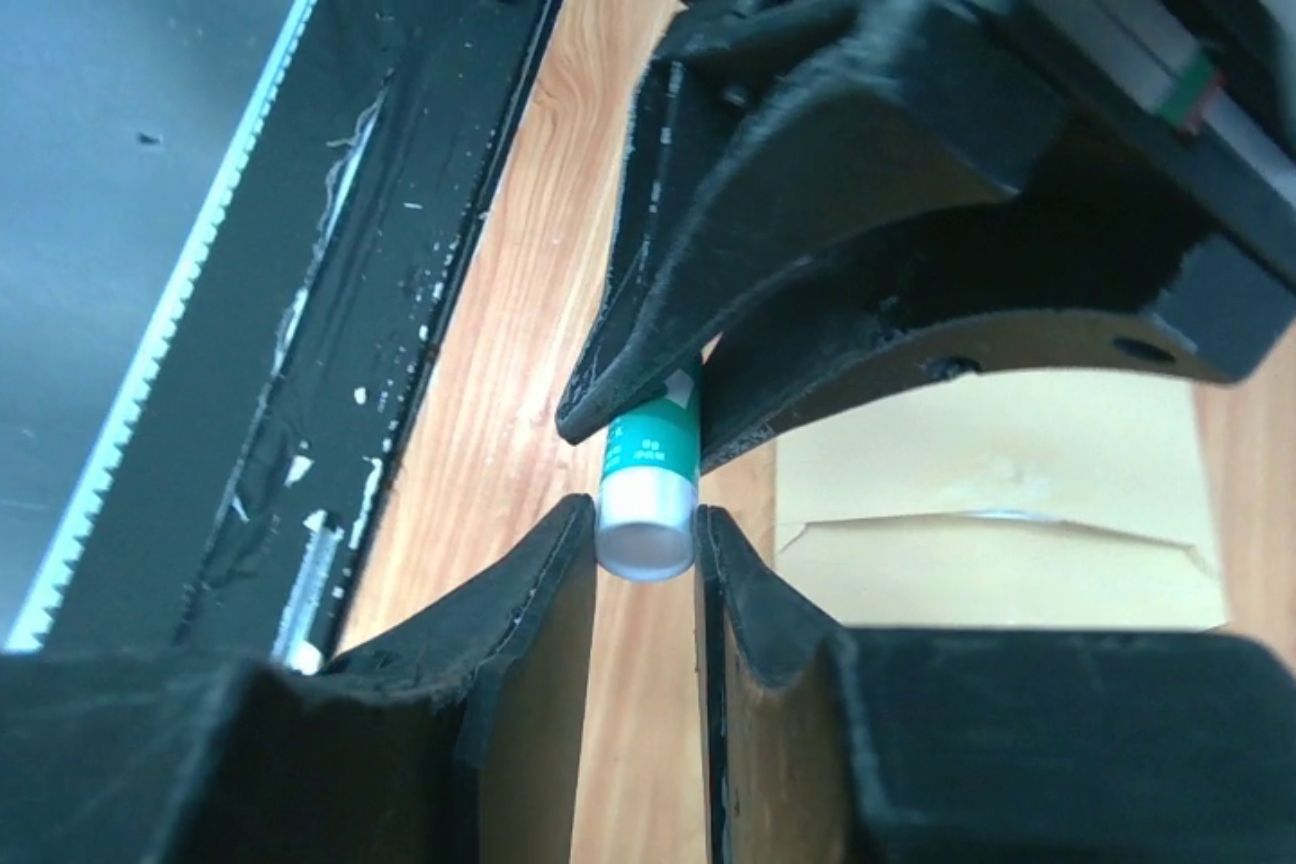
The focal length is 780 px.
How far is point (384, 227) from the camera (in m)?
0.395
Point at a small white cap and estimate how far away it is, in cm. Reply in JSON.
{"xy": [643, 544], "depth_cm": 13.8}
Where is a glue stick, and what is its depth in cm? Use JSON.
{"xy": [648, 477], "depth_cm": 14.0}
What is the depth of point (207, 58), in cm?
41.2
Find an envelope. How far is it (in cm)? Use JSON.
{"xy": [994, 499], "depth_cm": 37.4}
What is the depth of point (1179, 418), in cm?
39.5
